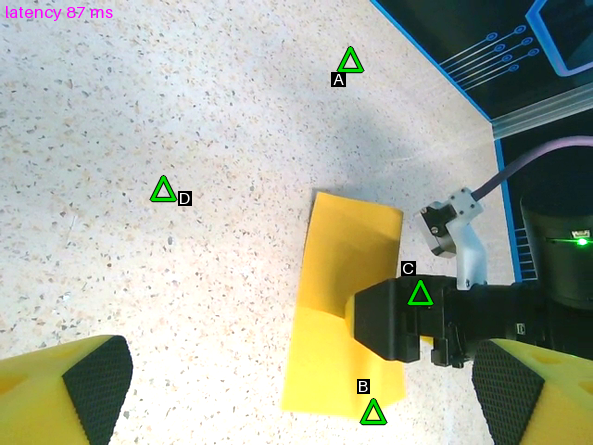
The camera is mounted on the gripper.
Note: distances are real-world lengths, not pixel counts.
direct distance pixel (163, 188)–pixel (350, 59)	315 millimetres.
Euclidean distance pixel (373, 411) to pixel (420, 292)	136 millimetres.
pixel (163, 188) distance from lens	247 millimetres.
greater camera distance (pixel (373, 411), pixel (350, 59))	Pixel (350, 59).
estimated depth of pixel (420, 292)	261 millimetres.
